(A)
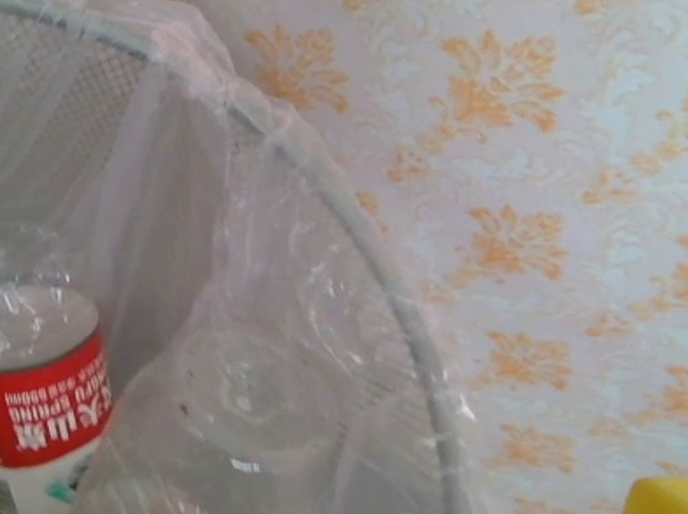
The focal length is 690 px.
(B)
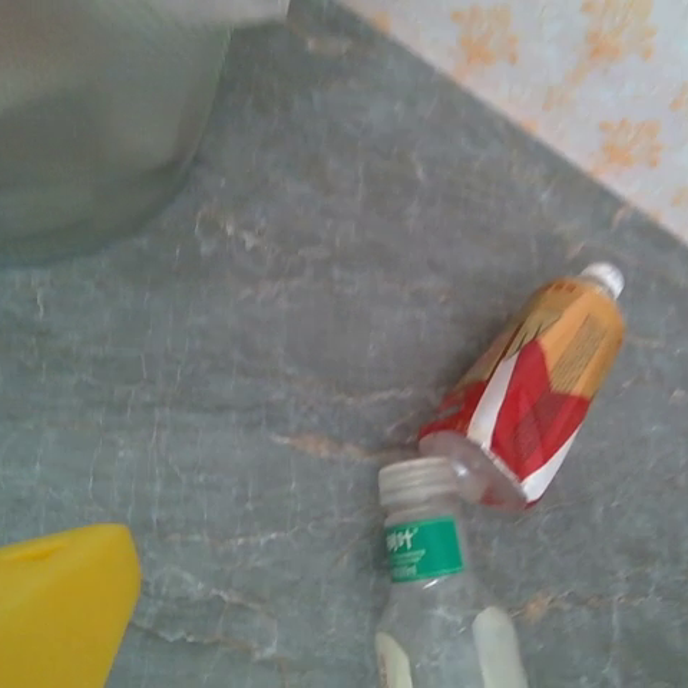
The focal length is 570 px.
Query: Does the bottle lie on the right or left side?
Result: right
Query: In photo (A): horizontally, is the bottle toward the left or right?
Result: left
